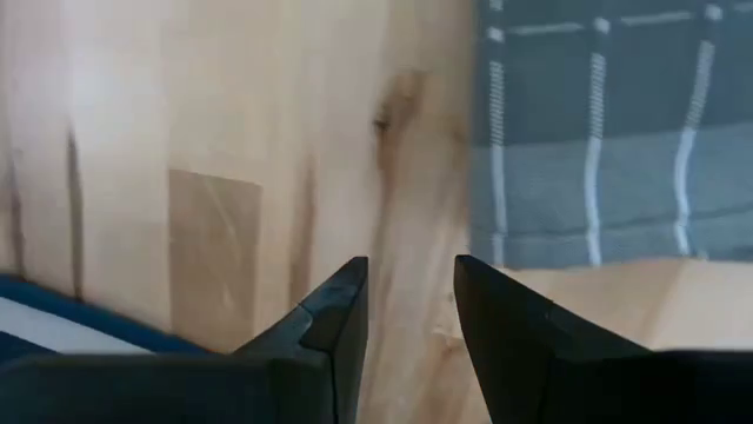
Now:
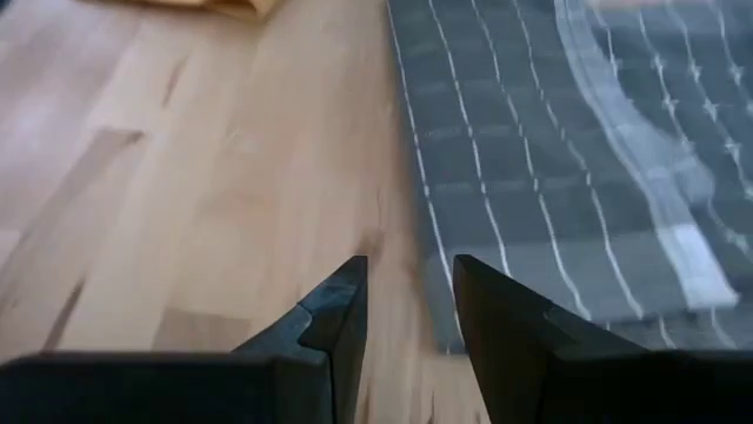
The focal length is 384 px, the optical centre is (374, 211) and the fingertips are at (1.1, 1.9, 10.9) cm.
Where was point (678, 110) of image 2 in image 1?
out of view
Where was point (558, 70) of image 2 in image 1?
out of view
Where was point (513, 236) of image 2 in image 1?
[622, 124]
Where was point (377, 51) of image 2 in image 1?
out of view
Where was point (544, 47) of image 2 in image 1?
out of view
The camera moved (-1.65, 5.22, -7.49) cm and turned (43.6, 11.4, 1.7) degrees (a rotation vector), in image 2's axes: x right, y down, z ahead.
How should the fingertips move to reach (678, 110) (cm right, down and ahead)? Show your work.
Same point in image 1: out of view, so can't triangulate
Estimated depth: about 26.1 cm
Right of the camera: about 21.0 cm
Down from the camera: about -7.0 cm
From the fingertips = (right, down, depth) - fingertips = (21.0, -7.0, 26.1) - (1.1, 1.9, 10.9) = (19.9, -8.9, 15.2) cm
Would the fingertips close on that exact spot? no
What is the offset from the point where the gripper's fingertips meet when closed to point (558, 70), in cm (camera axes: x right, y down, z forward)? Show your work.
Same point in image 1: out of view, so can't triangulate
Estimated depth: about 25.7 cm
Right of the camera = (x - centre x) * depth / focal length = (558 - 374) * 25.7 / 384 = 12.3 cm
Down from the camera = (y - centre y) * depth / focal length = (70 - 211) * 25.7 / 384 = -9.4 cm
From the fingertips = (right, down, depth) - fingertips = (12.3, -9.4, 25.7) - (1.1, 1.9, 10.9) = (11.2, -11.3, 14.8) cm
Would the fingertips close on that exact spot? no
